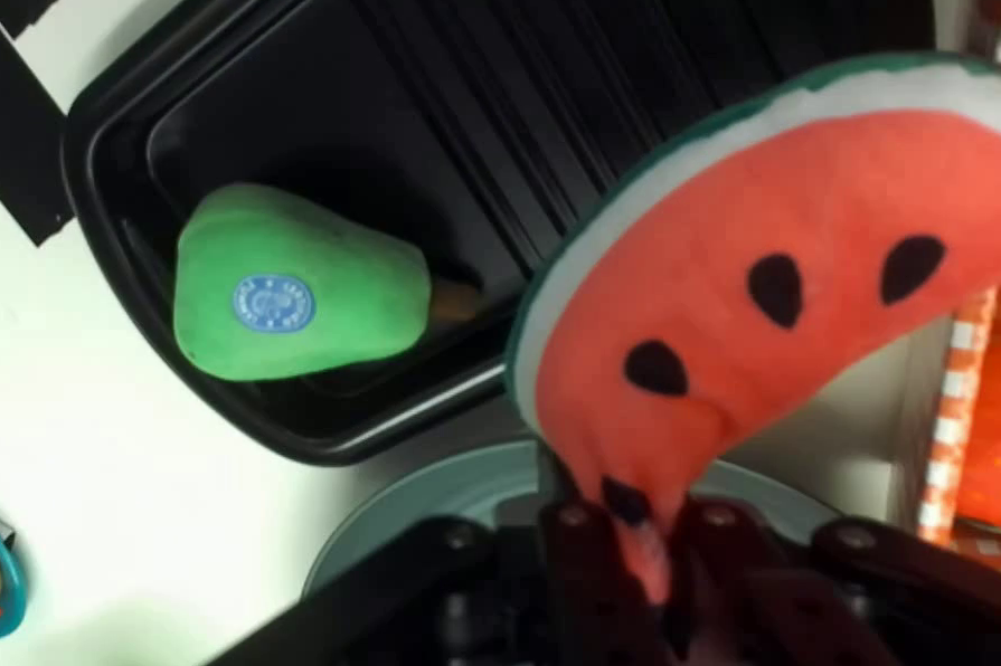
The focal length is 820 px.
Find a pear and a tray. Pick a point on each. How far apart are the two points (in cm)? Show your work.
Pear: at (294, 284), depth ≈ 23.1 cm
Tray: at (383, 117), depth ≈ 26.9 cm
Gap in the image plane ≈ 6.3 cm
Depth gap = 26.9 - 23.1 = 3.8 cm
Distance = √(gap in the image plane² + depth gap²) = √(6.3² + 3.8²) = 7.4 cm
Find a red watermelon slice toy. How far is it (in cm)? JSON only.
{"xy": [799, 263], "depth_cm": 11.7}
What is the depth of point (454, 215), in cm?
27.8
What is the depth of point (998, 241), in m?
0.113
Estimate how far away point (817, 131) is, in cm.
11.3
